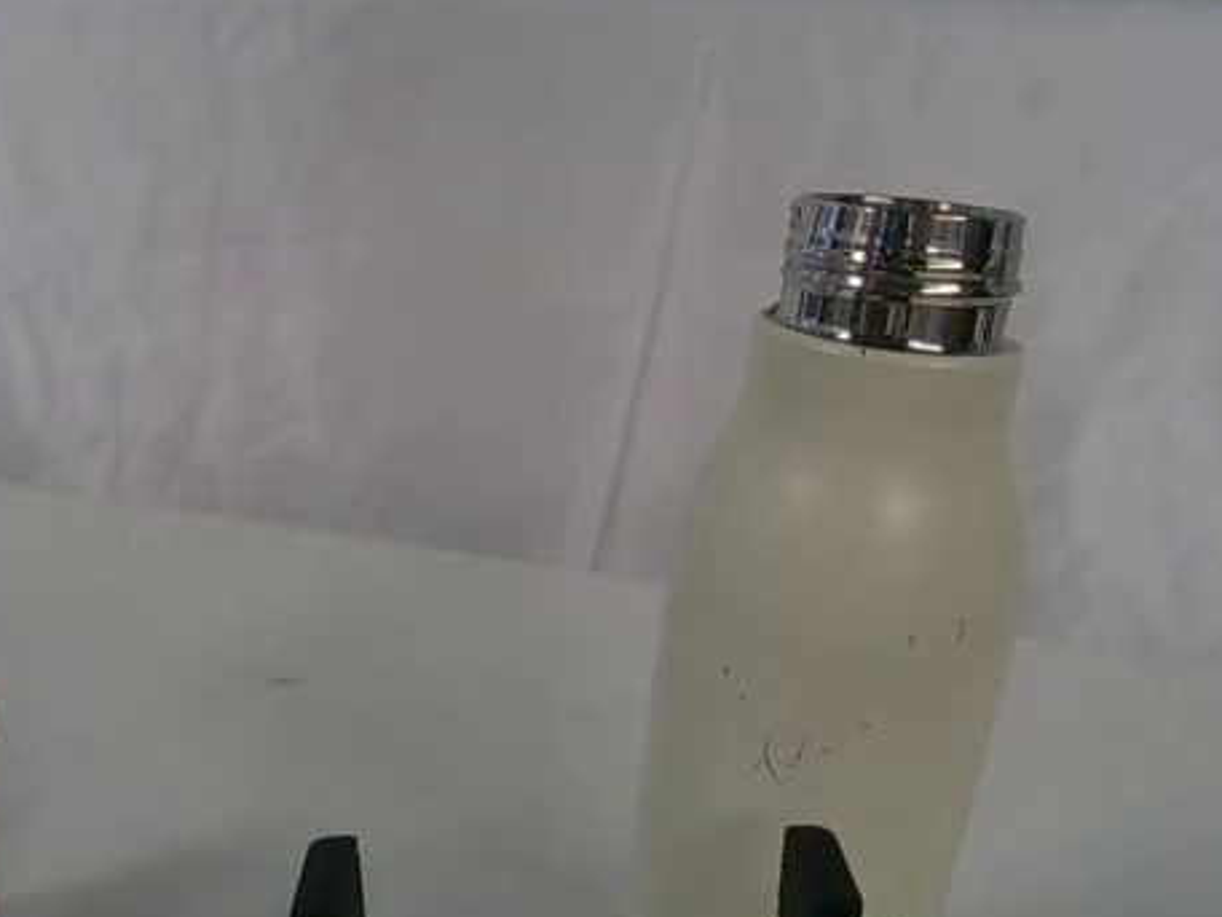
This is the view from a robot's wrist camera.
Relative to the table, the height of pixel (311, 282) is 13.4cm.
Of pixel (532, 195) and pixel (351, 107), pixel (351, 107) is higher.
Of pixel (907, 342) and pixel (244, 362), pixel (244, 362) is lower.
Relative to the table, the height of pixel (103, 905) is 0.0cm.
